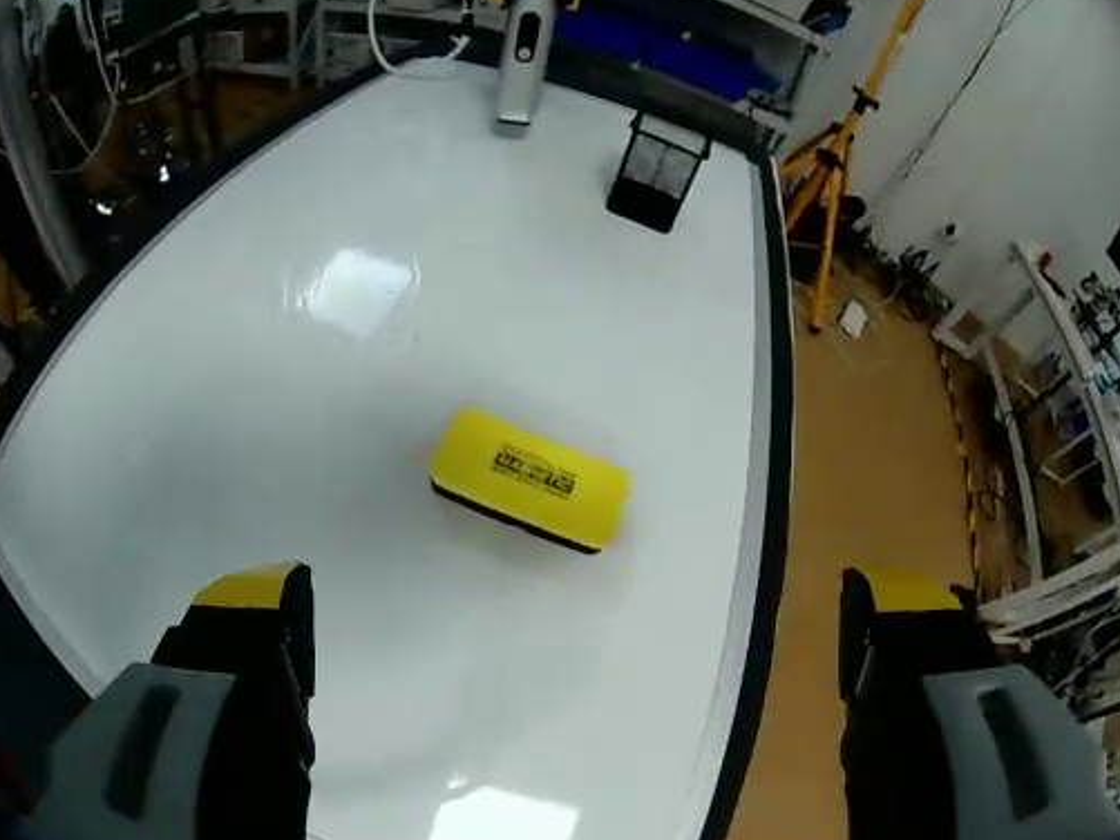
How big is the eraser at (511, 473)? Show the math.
Physical span ≈ 11.1 cm
Edges: (438, 444), (623, 517)
Span in the image = √((623 - 438)² + (517 - 444)²) = 199 px
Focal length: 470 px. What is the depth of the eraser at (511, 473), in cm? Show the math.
Depth = focal length · physical span / span in the image = 470 · 11.1 / 199 = 26.2 cm
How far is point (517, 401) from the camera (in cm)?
31.1
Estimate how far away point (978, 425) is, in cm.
169.1
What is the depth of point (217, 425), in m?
0.243
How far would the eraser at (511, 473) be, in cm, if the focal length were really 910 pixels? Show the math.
Depth = focal length · physical span / span in the image = 910 · 11.1 / 199 = 50.8 cm
